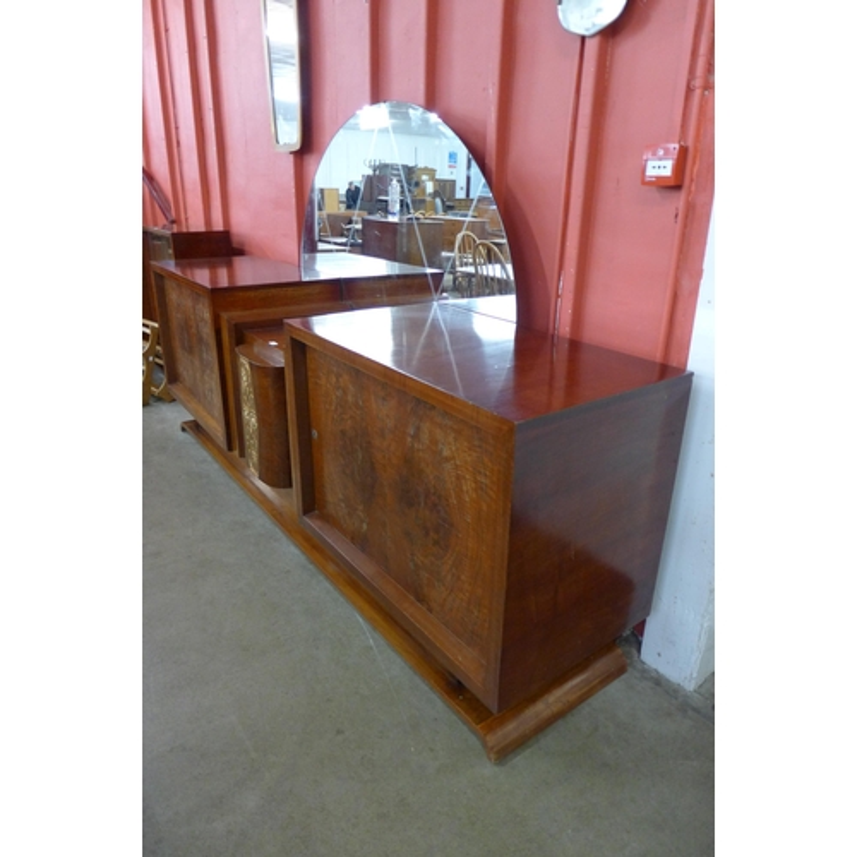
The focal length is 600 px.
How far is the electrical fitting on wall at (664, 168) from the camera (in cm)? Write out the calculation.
Edge pixels: (642, 166), (684, 166)
Real size ~ 9.2 cm
Size in the image = 684 - 642 = 42 px
Distance = focal length * real size / size in the image = 600 * 9.2 / 42 = 131.4 cm
